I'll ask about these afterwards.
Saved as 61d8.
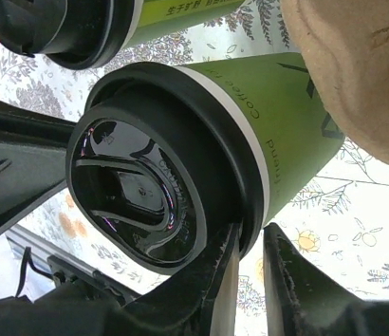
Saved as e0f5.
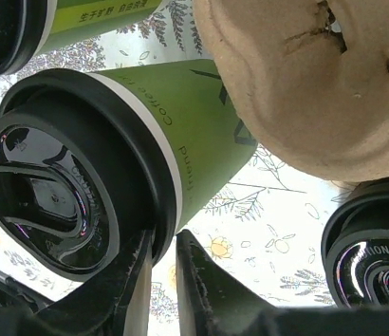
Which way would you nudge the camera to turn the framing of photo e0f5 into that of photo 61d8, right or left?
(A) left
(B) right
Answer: A
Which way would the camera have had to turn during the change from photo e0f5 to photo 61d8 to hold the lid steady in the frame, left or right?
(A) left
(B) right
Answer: B
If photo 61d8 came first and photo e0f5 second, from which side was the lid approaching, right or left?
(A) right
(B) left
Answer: A
